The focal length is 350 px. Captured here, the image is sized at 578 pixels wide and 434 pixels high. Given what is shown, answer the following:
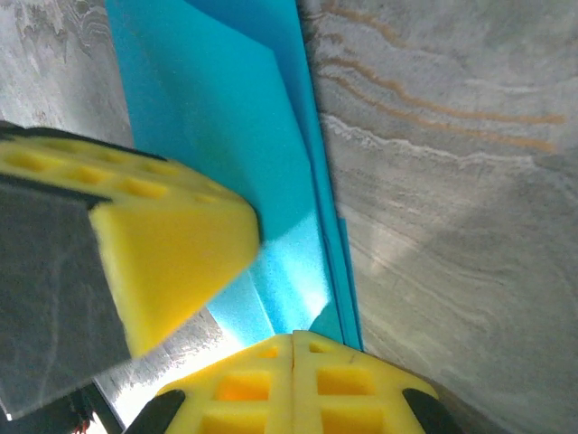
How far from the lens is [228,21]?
0.084m

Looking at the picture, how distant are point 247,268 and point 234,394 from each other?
3.7 cm

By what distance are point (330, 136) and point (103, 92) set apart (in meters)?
0.128

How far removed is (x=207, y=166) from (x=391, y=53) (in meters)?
0.063

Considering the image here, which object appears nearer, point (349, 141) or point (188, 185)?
point (349, 141)

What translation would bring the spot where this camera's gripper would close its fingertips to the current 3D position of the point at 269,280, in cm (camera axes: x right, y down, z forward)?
(-0.7, -1.8, 0.2)

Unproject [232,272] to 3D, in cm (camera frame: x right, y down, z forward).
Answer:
(-1.5, 1.4, 8.9)

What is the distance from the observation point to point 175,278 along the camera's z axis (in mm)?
77

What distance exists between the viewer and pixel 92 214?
0.065m

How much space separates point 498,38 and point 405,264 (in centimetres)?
4.0

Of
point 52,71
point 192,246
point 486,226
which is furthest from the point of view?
point 52,71

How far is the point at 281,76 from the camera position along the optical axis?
0.250 ft

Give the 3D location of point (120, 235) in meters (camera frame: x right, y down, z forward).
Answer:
(-0.032, 0.003, 0.067)

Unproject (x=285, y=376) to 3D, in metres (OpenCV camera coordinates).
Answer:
(-0.001, 0.031, 0.069)

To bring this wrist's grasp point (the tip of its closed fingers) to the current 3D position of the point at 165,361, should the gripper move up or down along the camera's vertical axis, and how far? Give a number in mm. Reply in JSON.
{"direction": "down", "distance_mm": 35}

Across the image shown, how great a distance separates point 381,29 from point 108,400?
13.31 inches

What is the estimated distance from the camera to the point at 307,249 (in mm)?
82

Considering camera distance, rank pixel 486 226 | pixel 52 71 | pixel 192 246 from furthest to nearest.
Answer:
pixel 52 71
pixel 192 246
pixel 486 226

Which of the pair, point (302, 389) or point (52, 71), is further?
point (52, 71)

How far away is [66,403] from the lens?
0.319m

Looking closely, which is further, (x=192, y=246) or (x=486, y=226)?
(x=192, y=246)

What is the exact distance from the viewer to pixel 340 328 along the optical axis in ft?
0.266

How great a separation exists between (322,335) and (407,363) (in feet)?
0.072

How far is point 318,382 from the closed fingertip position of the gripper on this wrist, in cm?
2.4

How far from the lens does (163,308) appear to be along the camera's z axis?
0.076 meters

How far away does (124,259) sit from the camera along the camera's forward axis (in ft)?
0.225

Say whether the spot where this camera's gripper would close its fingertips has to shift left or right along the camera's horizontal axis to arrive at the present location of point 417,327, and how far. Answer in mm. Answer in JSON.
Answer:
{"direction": "right", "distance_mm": 24}
